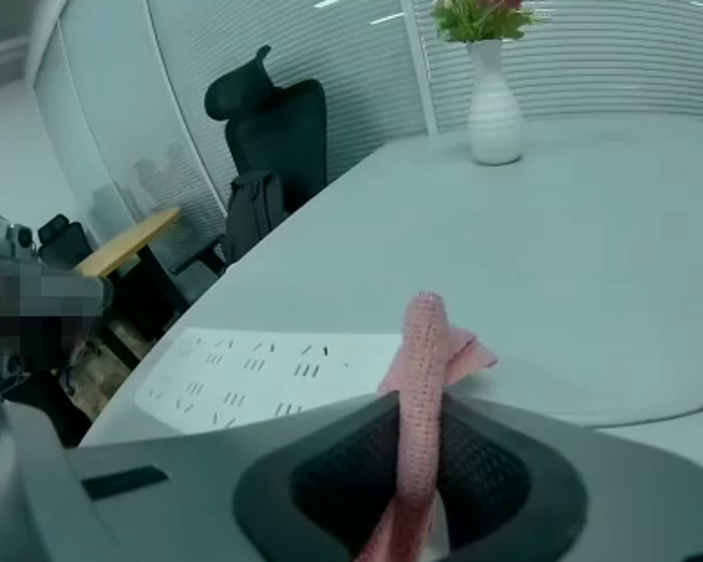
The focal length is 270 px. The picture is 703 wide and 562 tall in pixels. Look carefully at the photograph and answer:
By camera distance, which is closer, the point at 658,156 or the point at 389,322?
the point at 389,322

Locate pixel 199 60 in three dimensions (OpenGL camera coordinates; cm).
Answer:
(-71.7, 91.5, -94.7)

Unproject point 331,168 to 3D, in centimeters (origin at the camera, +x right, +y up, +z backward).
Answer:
(-9.1, 44.3, -105.0)

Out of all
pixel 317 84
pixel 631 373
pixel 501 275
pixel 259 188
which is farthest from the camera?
pixel 259 188

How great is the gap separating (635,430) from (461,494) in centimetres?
9.4

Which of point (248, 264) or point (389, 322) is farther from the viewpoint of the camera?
point (248, 264)

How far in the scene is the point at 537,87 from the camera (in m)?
0.558

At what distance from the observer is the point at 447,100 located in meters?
0.715

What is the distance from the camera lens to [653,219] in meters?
0.162

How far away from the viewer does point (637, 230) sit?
0.536ft

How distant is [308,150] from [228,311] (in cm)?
70.4

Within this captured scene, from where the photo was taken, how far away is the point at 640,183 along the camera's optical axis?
0.689 ft

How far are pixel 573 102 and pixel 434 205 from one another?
70.1cm

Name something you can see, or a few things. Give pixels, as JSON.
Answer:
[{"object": "cloth", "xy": [421, 387]}]

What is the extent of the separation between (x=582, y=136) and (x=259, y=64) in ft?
2.846

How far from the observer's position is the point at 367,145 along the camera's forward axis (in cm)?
93.1

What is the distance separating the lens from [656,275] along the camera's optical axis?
0.406 ft

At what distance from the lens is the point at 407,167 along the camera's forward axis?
21.22 inches
